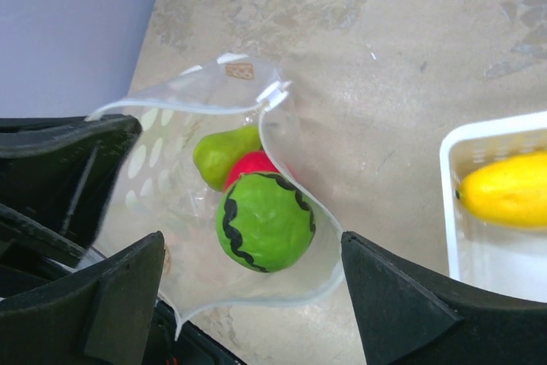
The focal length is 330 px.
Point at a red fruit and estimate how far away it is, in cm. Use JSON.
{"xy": [256, 163], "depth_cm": 30.8}
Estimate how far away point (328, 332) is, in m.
0.342
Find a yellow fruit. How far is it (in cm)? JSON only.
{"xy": [515, 193], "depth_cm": 21.8}
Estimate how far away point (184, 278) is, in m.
0.462
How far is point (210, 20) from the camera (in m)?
0.498
